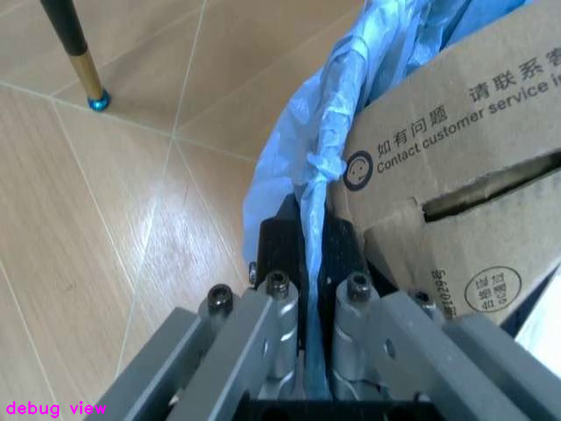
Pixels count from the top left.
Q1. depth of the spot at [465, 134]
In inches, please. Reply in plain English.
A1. The camera is 4.5 inches from the spot at [465, 134].

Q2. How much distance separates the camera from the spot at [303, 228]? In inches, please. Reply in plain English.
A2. 4.5 inches or so.

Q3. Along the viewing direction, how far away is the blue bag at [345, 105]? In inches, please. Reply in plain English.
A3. Approximately 4.5 inches.

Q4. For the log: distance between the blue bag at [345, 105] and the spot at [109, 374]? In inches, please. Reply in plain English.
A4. roughly 17.6 inches

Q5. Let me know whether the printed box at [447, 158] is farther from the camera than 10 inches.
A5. no

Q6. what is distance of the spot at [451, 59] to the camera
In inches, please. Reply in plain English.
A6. 4.7 inches, roughly.

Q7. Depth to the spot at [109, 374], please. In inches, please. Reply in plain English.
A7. I'd say 16.0 inches.

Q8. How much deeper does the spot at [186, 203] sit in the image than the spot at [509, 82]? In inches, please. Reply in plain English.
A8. 13.8 inches farther.

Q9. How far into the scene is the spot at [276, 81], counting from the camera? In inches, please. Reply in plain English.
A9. 20.6 inches or so.

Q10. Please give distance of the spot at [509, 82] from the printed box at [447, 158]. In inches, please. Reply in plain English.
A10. Best guess: 1.2 inches.

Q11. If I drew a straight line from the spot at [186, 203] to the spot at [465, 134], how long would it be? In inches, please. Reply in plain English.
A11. It's about 16.2 inches.

